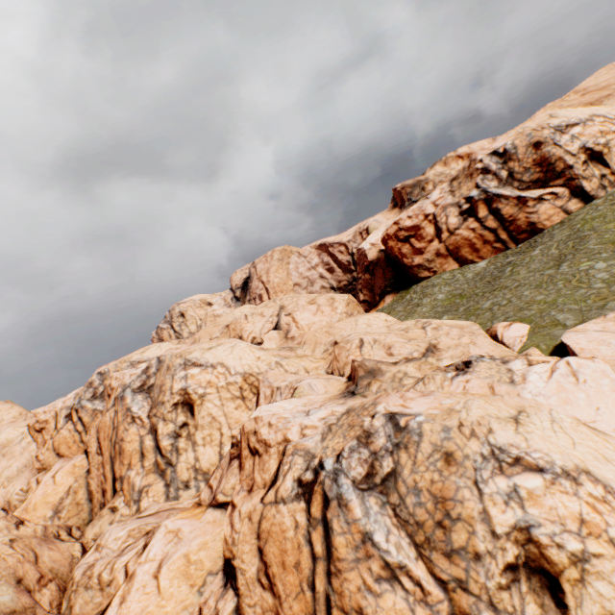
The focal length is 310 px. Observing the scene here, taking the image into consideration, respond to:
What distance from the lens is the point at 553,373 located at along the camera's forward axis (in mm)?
13875

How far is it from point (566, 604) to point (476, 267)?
134 ft

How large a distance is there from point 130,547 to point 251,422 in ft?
32.0

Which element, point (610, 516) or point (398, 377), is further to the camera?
point (398, 377)

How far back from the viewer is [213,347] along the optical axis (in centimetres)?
3177

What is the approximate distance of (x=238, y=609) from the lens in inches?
449

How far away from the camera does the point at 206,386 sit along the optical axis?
1103 inches

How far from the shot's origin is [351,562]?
902 cm

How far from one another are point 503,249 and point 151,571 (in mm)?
47652

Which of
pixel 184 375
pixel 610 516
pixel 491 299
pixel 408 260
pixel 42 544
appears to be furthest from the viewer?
pixel 408 260

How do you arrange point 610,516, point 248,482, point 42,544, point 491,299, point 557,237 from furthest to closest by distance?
point 557,237 > point 491,299 > point 42,544 > point 248,482 > point 610,516

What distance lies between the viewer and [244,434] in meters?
15.9

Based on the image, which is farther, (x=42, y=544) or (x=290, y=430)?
(x=42, y=544)

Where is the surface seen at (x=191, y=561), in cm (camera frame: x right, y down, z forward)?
(-553, 1213, 1468)

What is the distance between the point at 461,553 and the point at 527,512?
6.71 ft

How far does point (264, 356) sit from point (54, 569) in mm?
19857

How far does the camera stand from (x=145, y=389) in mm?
31172

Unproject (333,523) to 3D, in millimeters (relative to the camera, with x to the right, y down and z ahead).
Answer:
(831, 6785, 9672)

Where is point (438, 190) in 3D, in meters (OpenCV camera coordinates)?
(20.87, -18.58, 48.94)

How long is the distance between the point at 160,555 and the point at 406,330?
23.4 meters

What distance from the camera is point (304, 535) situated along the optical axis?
34.6ft

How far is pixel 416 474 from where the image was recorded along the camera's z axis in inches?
387

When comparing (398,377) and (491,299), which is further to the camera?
(491,299)
